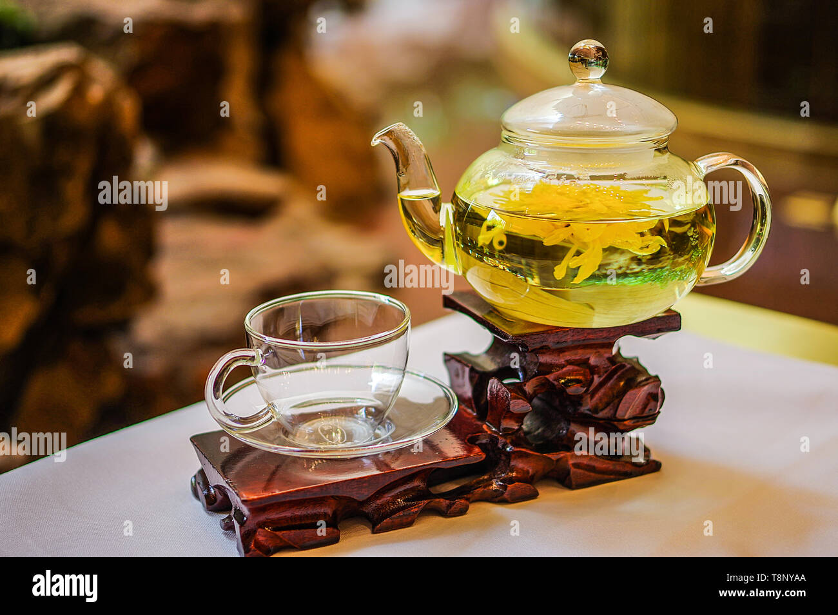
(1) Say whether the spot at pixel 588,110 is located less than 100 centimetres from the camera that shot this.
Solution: Yes
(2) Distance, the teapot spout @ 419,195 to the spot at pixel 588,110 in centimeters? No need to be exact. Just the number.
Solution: 10
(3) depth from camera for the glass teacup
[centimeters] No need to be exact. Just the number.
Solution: 61
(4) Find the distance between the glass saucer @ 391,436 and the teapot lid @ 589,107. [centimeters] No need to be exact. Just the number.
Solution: 18
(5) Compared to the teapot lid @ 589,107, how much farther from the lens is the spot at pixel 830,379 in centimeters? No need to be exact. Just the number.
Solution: 15
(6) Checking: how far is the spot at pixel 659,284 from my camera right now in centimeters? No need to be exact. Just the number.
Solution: 62
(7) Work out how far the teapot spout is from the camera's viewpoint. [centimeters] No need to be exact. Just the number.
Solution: 67
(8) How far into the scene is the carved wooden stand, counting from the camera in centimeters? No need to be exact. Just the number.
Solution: 62
